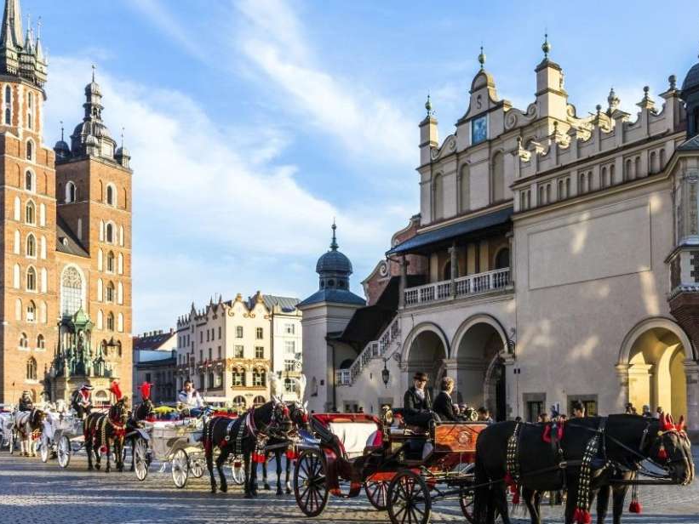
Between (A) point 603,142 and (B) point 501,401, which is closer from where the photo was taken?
(A) point 603,142

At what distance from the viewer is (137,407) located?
77.7 ft

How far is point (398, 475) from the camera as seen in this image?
13.2 m

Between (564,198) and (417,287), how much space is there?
30.9ft

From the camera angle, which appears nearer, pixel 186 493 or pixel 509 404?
pixel 186 493

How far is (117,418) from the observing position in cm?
2424

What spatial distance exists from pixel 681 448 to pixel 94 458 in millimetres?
23212

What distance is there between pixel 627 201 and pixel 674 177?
8.26 feet

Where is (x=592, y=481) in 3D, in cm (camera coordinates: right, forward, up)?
(272, 1110, -247)

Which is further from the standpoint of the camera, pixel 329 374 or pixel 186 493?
pixel 329 374

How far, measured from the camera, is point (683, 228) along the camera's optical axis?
1161 inches

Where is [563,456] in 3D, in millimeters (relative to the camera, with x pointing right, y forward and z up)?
(2485, 11504, -2262)

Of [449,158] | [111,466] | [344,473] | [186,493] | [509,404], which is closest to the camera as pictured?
[344,473]

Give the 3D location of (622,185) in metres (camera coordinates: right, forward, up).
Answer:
(9.10, 32.90, 2.56)

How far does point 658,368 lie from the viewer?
111 feet

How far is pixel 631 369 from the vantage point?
32.3 m

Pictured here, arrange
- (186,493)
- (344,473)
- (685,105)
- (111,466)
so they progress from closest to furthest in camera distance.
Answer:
(344,473) < (186,493) < (111,466) < (685,105)

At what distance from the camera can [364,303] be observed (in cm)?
5340

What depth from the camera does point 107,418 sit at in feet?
80.2

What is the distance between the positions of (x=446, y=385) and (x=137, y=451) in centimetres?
1092

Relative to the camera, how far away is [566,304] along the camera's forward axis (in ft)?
114

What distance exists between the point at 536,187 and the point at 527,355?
6.25m

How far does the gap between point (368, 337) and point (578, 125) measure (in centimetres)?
1570
